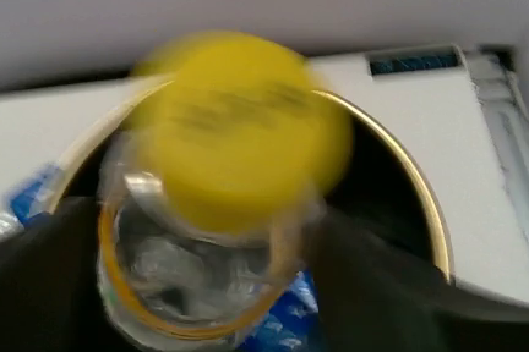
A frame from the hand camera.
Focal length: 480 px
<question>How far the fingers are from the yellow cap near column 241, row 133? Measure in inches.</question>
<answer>1.4 in in a straight line.</answer>
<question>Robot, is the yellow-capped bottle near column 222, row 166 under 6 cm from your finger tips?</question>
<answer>Yes</answer>
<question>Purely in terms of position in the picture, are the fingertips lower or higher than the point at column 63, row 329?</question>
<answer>The fingertips are higher in the picture.</answer>
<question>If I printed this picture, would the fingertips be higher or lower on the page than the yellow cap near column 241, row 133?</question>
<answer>In the picture, the fingertips appear lower than the yellow cap near column 241, row 133.</answer>
